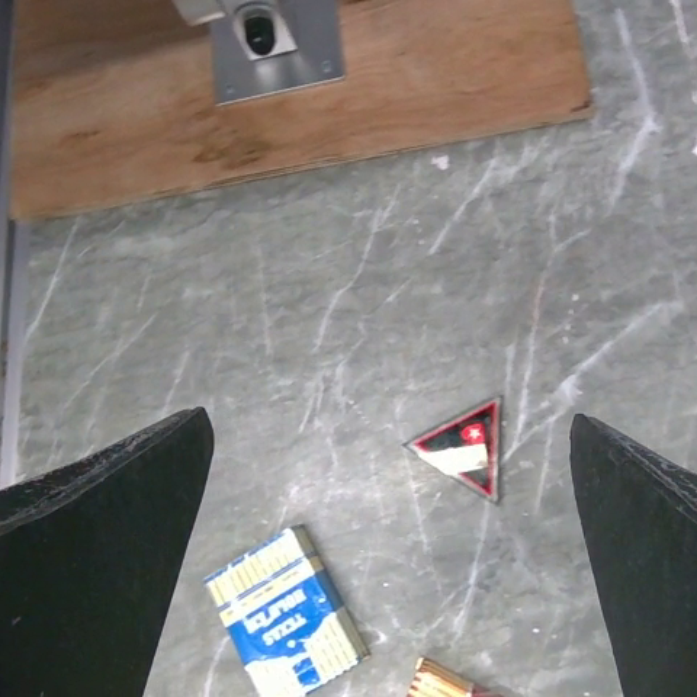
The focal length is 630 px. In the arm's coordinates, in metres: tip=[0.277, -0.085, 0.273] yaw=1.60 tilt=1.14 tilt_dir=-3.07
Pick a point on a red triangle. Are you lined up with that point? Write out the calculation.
Red triangle: at (455, 446)
Going straight down, the gripper lands at: (447, 483)
Error right in the picture ≈ 0.006 m
Error up in the picture ≈ 0.022 m
Picture right, in the arm's axes = (cos(yaw), sin(yaw)) = (cos(1.60), sin(1.60)) = (-0.029, 1.000)
Picture up, in the arm's axes = (-sin(yaw), cos(yaw)) = (-1.000, -0.029)
Move = error right · picture right + error up · picture up = 0.006 · (-0.029, 1.000) + 0.022 · (-1.000, -0.029) = (-0.022, 0.005) m
New position = tip + move = (0.277, -0.085) + (-0.022, 0.005) = (0.255, -0.080) m
Distance to move = √((-0.022)² + 0.005²) = 0.023 m
Lined up (within 0.02 m)? 0.023 ≥ 0.02, so no
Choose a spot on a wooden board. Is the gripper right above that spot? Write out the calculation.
Wooden board: at (463, 66)
Going straight down, the gripper lands at: (447, 483)
Error right in the picture ≈ 0.015 m
Error up in the picture ≈ 0.292 m
Picture right, in the arm's axes = (cos(yaw), sin(yaw)) = (cos(1.60), sin(1.60)) = (-0.029, 1.000)
Picture up, in the arm's axes = (-sin(yaw), cos(yaw)) = (-1.000, -0.029)
Move = error right · picture right + error up · picture up = 0.015 · (-0.029, 1.000) + 0.292 · (-1.000, -0.029) = (-0.292, 0.007) m
New position = tip + move = (0.277, -0.085) + (-0.292, 0.007) = (-0.015, -0.078) m
Distance to move = √((-0.292)² + 0.007²) = 0.292 m
Lined up (within 0.02 m)? 0.292 ≥ 0.02, so no
